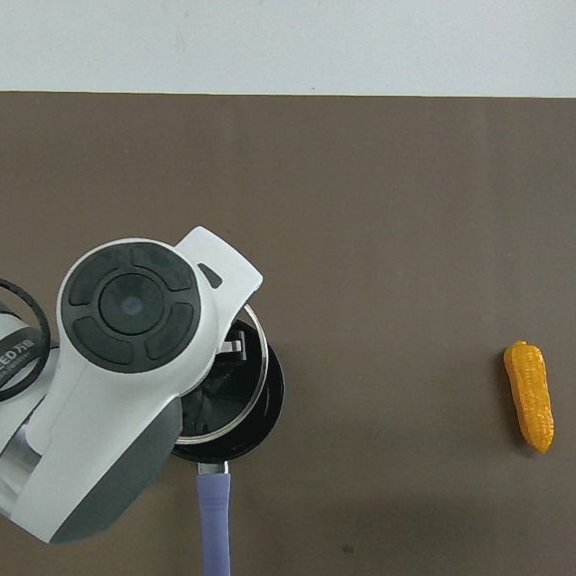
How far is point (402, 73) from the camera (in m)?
0.94
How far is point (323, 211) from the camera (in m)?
0.91
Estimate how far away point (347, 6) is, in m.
0.96
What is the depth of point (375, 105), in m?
0.93
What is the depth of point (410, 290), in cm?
89.5
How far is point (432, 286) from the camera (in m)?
0.90
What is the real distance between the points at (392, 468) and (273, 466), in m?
0.15
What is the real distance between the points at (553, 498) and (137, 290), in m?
0.72
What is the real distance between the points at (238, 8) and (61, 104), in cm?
28.4
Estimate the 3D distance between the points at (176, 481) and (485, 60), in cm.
71.2
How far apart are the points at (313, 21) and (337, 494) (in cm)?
65.2
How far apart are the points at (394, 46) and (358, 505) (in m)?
0.63
